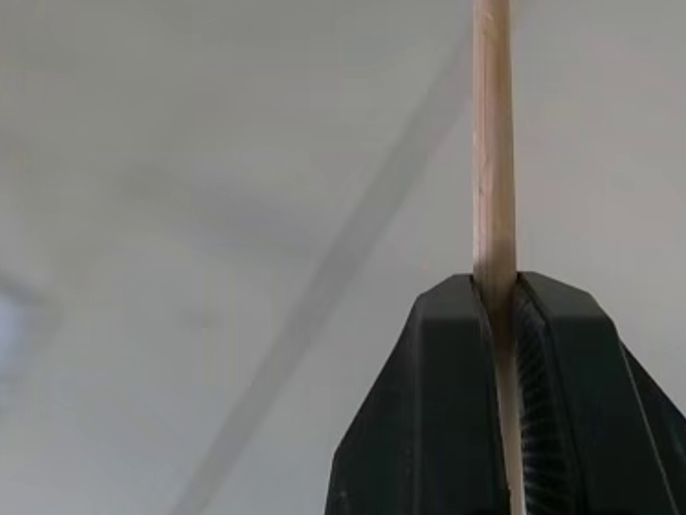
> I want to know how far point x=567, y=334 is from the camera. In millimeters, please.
74mm
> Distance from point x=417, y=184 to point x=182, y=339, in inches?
2.6in
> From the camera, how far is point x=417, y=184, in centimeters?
16.3cm
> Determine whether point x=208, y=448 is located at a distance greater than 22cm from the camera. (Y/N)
N
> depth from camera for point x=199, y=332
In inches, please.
6.9in
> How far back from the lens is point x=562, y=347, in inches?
2.9in
